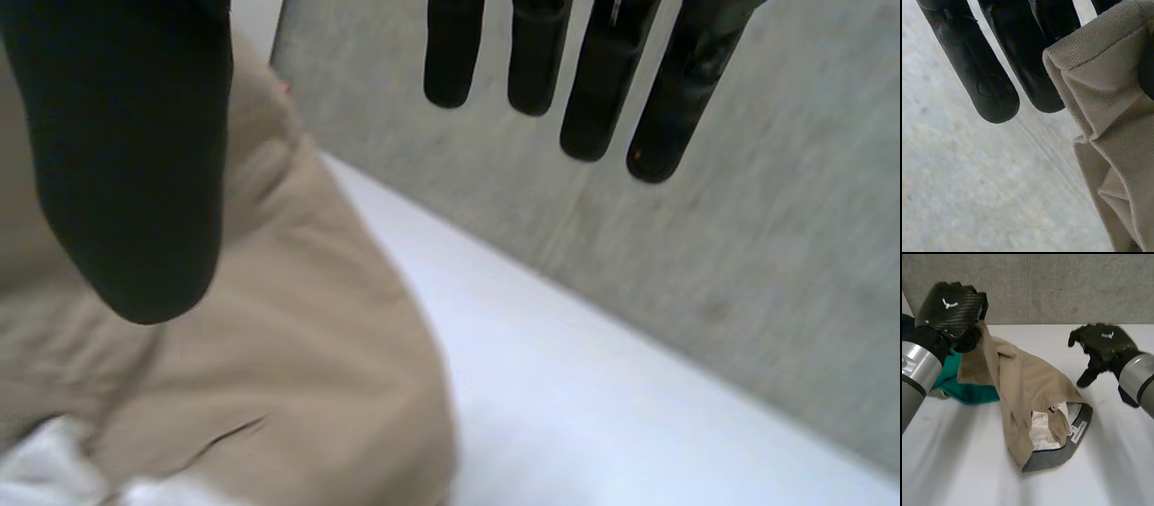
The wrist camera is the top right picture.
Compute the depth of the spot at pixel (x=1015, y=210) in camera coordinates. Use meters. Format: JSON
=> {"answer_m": 0.662}
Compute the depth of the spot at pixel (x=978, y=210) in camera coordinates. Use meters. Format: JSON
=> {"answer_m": 0.654}
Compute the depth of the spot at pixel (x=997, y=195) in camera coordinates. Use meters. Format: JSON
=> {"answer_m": 0.663}
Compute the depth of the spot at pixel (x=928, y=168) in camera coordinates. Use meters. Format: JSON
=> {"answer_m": 0.655}
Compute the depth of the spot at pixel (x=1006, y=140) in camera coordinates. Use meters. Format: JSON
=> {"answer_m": 0.683}
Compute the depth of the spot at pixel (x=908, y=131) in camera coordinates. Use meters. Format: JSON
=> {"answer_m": 0.662}
